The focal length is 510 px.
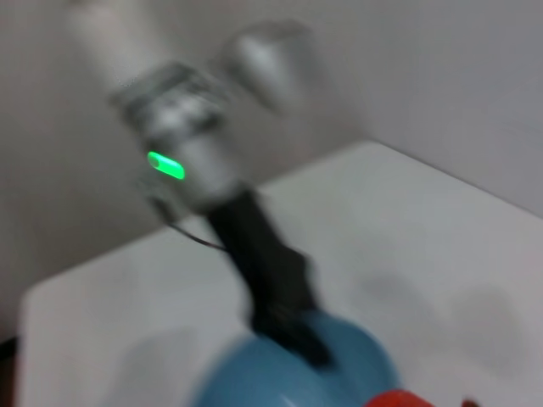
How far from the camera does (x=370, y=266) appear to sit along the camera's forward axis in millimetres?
587

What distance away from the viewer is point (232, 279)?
25.12 inches

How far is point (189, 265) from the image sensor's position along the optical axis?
69.3cm
